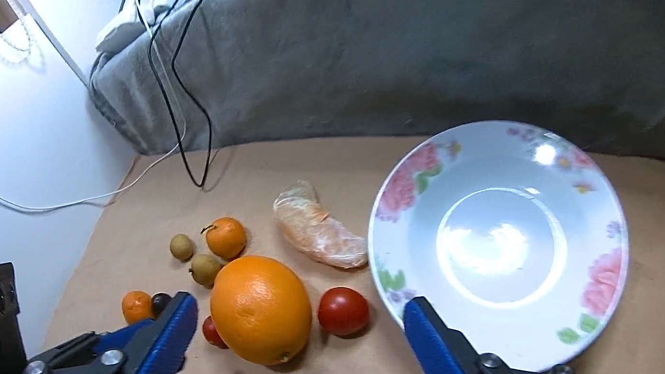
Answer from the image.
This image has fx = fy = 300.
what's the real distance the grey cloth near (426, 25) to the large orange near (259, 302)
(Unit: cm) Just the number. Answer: 21.4
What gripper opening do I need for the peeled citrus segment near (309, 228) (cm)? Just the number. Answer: 3.6
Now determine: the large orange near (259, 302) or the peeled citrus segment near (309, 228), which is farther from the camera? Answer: peeled citrus segment
